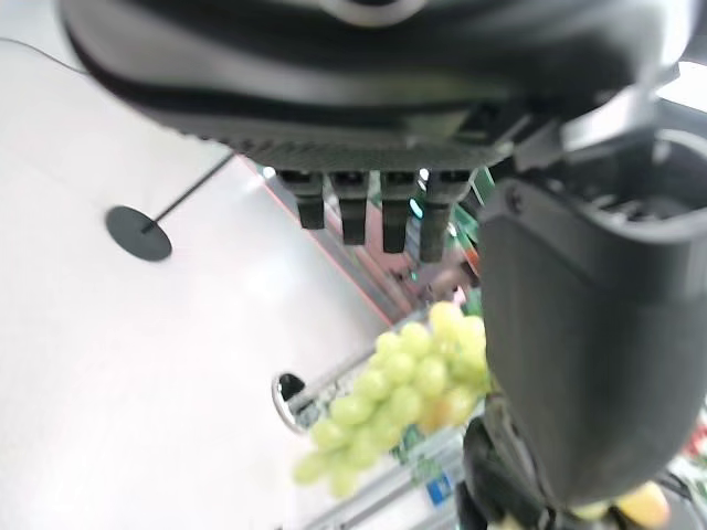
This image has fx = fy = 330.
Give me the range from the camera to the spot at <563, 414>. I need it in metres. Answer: 0.073
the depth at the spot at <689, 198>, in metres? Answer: 0.049
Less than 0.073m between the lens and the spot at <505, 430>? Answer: no
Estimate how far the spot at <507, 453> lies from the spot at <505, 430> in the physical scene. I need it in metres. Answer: 0.015
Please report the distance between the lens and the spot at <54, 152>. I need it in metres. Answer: 1.126
